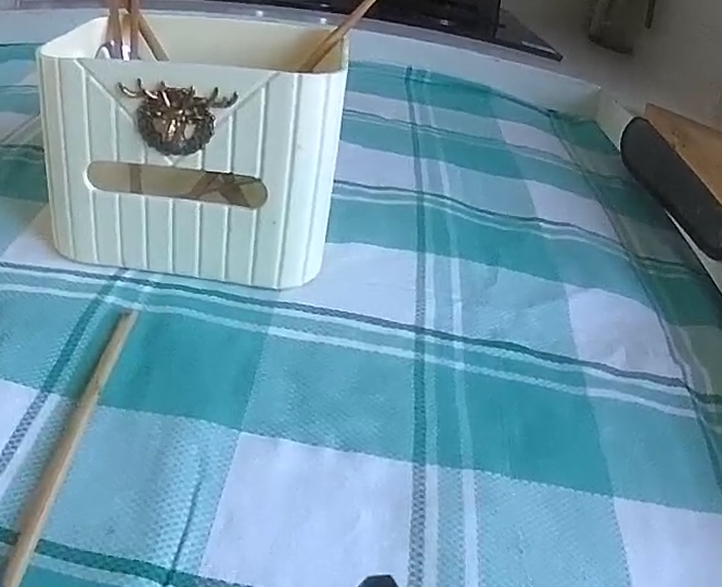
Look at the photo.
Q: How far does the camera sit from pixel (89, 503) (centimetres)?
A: 22.9
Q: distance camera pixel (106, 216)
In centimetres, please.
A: 34.6
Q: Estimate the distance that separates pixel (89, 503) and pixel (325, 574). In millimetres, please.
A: 95
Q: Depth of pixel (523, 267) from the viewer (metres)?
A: 0.443
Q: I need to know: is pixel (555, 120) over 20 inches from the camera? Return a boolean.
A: true
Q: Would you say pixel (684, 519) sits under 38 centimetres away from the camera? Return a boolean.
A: true
